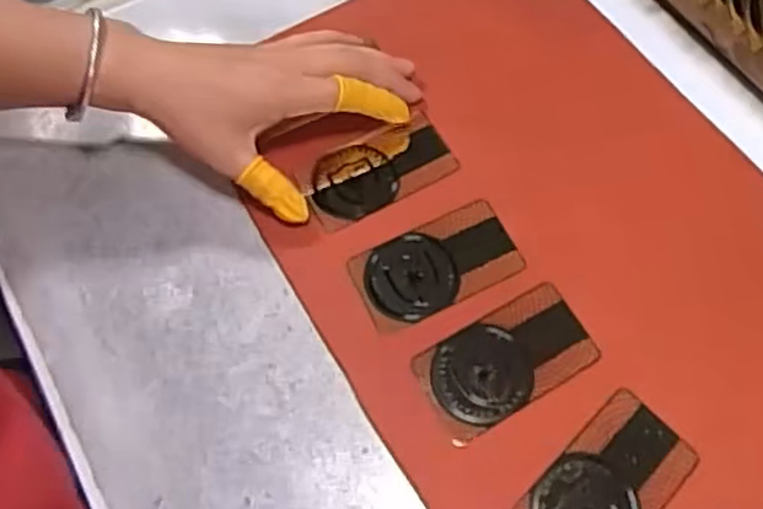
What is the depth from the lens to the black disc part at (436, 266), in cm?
44.0
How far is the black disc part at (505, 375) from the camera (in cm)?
41.3
